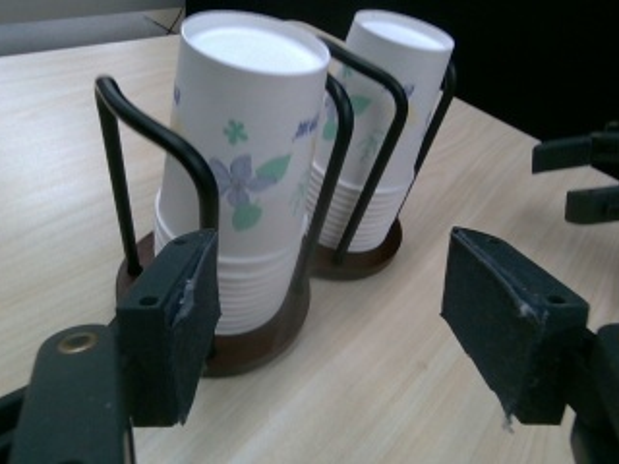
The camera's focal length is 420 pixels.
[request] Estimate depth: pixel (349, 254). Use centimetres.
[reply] 27.5
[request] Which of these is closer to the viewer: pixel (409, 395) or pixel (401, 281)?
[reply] pixel (409, 395)
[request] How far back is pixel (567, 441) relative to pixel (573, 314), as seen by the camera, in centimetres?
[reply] 16.1
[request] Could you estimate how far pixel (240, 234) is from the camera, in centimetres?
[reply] 16.8
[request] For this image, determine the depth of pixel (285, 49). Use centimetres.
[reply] 15.7
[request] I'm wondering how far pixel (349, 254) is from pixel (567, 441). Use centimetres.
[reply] 15.7
